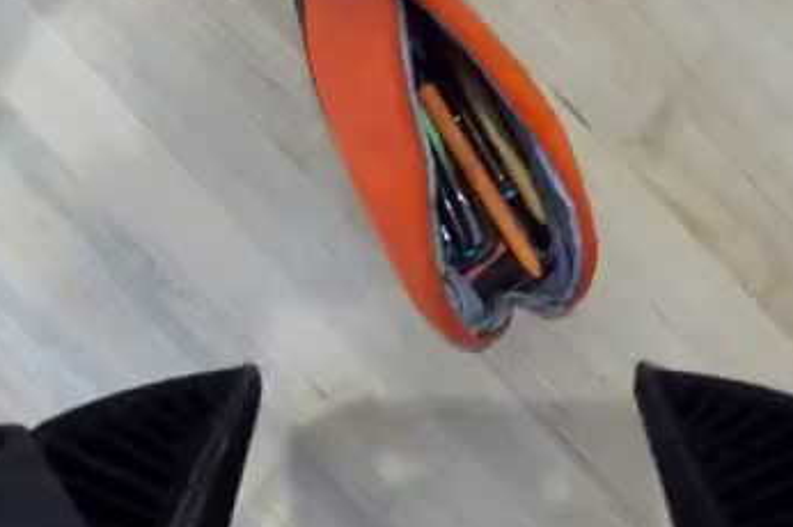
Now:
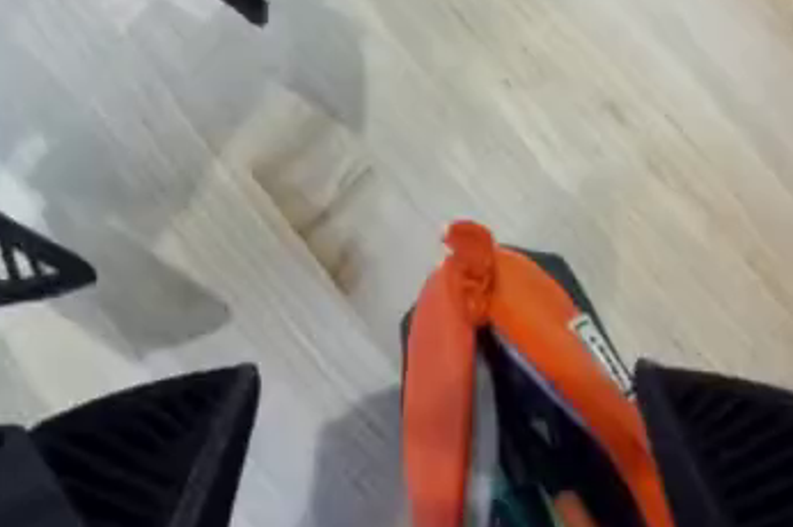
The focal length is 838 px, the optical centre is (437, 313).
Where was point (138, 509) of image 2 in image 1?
on the gripper
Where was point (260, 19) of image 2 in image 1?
out of view
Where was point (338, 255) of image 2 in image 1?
out of view
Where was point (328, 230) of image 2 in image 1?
out of view
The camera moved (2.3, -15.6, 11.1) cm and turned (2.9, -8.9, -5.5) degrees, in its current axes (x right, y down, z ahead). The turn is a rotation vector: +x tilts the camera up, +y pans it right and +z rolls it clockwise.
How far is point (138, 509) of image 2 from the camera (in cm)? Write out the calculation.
Match in image 1: it moves with the camera, so can't triangulate
Estimated depth ≈ 13.7 cm
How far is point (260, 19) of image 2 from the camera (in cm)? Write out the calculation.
Match in image 1: out of view, so can't triangulate
Estimated depth ≈ 26.3 cm
